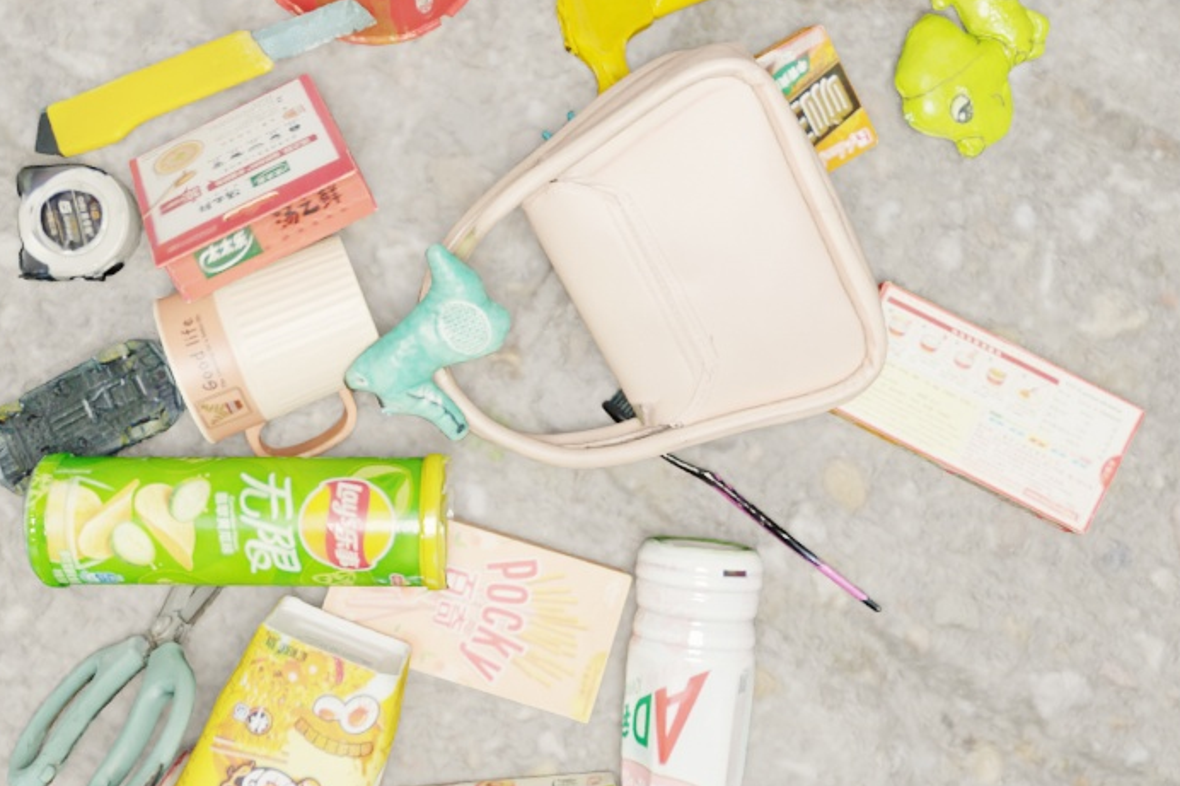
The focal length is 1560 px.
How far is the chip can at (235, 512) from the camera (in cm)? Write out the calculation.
Opposite edges: (25, 520), (447, 520)
Physical size across the view ≈ 22.0 cm
Size in the image = 447 - 25 = 422 px
Depth = focal length * physical size / size in the image = 1560 * 22.0 / 422 = 81.3 cm
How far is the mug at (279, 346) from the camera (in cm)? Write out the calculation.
Opposite edges: (182, 397), (376, 326)
Physical size across the view ≈ 11.2 cm
Size in the image = sqrt((376 - 182)^2 + (397 - 326)^2) = 207 px
Depth = focal length * physical size / size in the image = 1560 * 11.2 / 207 = 84.4 cm
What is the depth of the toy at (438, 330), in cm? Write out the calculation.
Opposite edges: (476, 272), (383, 411)
Physical size across the view ≈ 8.6 cm
Size in the image = sqrt((476 - 383)^2 + (411 - 272)^2) = 167 px
Depth = focal length * physical size / size in the image = 1560 * 8.6 / 167 = 80.3 cm
